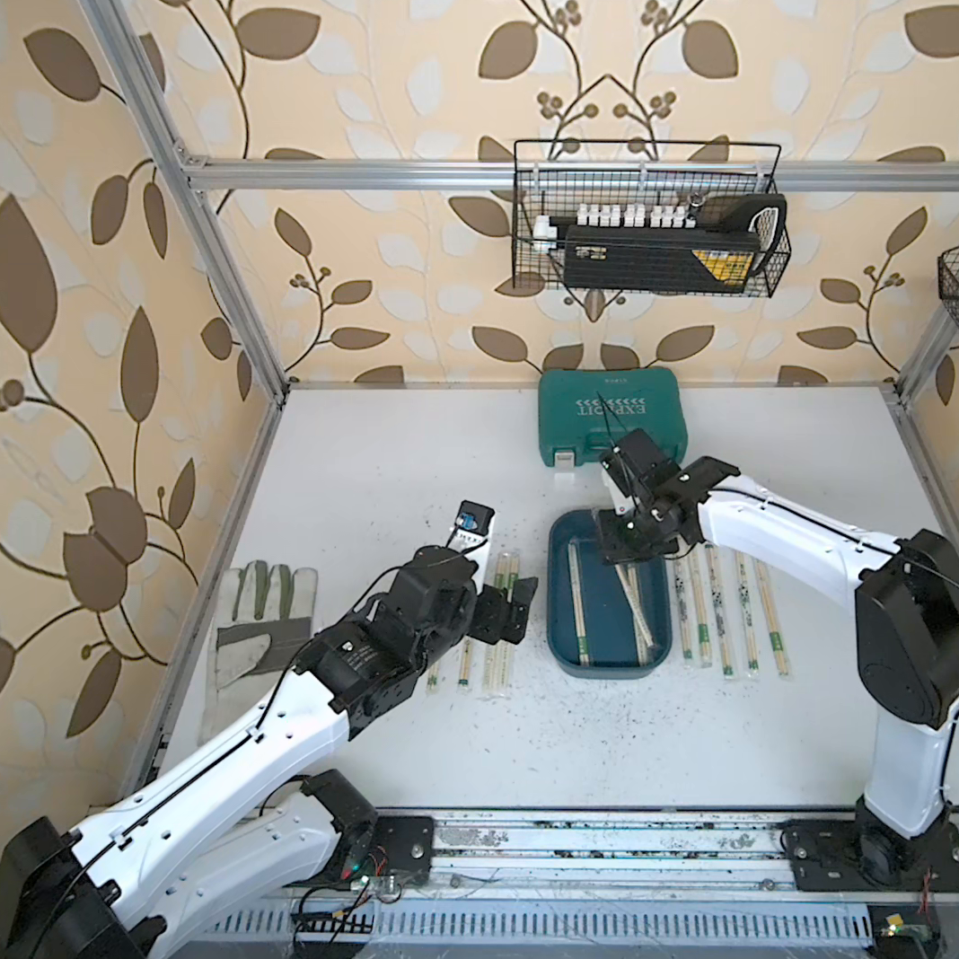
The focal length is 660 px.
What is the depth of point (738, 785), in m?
0.811
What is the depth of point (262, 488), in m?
1.099
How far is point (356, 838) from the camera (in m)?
0.660
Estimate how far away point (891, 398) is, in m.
1.247
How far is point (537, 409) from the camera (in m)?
1.155
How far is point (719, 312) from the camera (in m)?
1.138
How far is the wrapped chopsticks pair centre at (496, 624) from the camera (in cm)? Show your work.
Physical span ≈ 21.0 cm
Edges: (494, 697), (499, 551)
Span in pixels = sqrt((499 - 494)^2 + (697 - 551)^2) = 146 px
Depth = focal length * physical span / span in pixels = 660 * 21.0 / 146 = 94.9 cm
